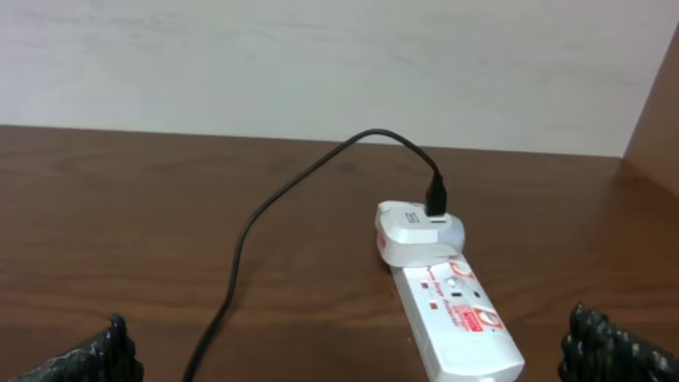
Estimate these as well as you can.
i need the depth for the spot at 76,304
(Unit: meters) From the lens, the spot at 76,304 is about 0.313 m away.
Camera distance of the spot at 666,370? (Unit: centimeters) The camera is separated from the spot at 666,370 by 6.8 cm.
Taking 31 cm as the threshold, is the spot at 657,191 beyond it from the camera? Yes
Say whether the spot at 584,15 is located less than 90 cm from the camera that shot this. Yes
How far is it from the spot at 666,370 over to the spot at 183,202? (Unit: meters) The 3D distance between the spot at 666,370 and the spot at 183,202 comes to 0.436 m.
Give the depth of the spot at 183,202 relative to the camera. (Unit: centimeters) Seen from the camera, the spot at 183,202 lies at a depth of 44.7 cm.
